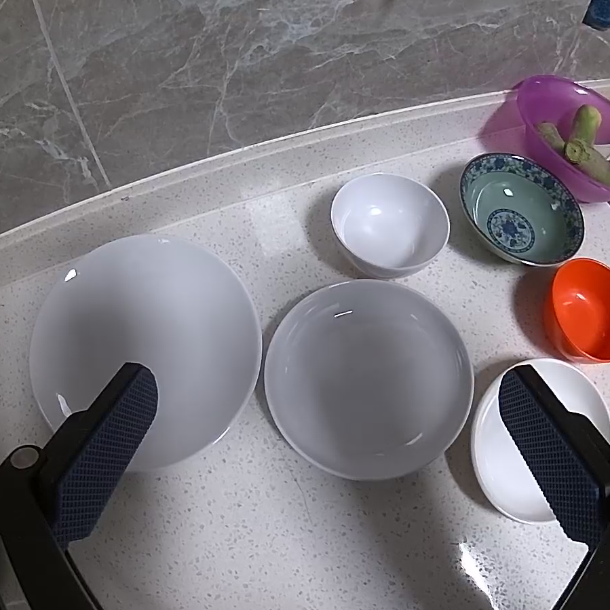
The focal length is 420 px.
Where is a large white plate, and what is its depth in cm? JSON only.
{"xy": [147, 344], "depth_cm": 34.5}
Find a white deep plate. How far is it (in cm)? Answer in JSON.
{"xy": [367, 378], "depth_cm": 34.4}
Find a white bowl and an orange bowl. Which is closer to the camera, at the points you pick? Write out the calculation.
White bowl: pixel (388, 229), depth ≈ 42.7 cm
Orange bowl: pixel (595, 309), depth ≈ 38.0 cm
Depths: 38.0 < 42.7
Closer to the camera: orange bowl
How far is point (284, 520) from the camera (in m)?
0.277
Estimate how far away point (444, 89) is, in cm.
44.6
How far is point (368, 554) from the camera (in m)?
0.264
